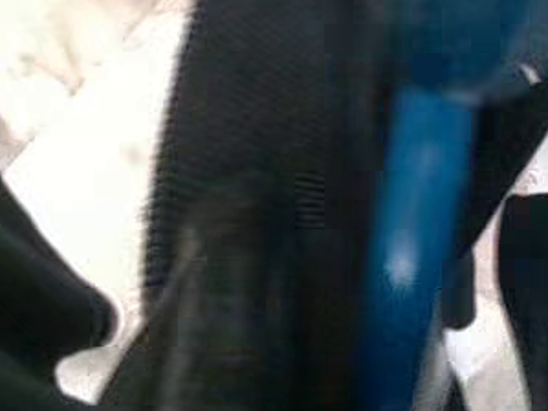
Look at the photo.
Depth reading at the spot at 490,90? It's roughly 9.7 cm from the lens.
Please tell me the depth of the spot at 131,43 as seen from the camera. I'd estimate 104.3 cm.
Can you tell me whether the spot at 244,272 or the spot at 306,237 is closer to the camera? The spot at 244,272 is in front.
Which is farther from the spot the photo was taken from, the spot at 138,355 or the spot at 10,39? The spot at 10,39, I'd say.
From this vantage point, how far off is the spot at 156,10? It's roughly 106.6 cm from the lens.
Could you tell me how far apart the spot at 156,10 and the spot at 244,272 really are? I'd say 104.2 cm.
